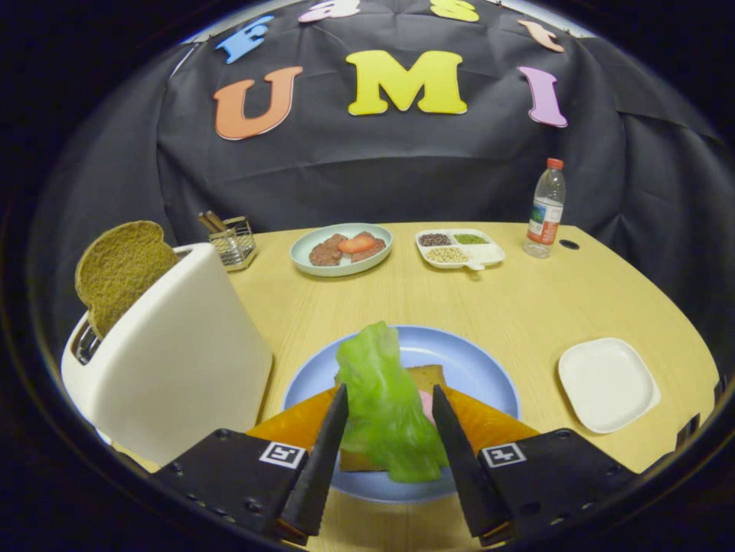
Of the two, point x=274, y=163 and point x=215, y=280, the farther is point x=274, y=163.
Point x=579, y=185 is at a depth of 59.4 cm.
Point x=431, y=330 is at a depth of 24.6 cm.
